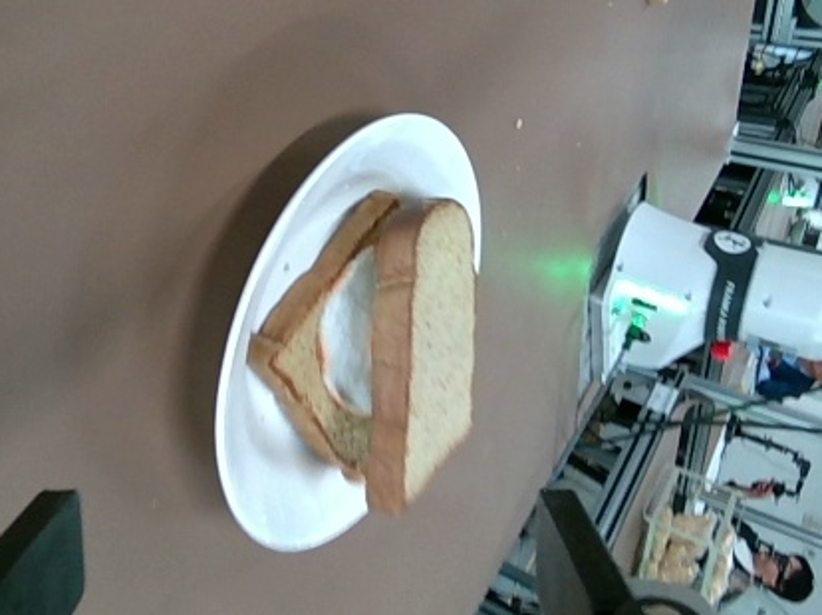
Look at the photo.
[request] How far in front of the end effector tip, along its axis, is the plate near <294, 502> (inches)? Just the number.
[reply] 8.2
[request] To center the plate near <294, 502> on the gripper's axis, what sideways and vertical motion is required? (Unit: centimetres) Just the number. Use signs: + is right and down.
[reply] -2.2, 10.0
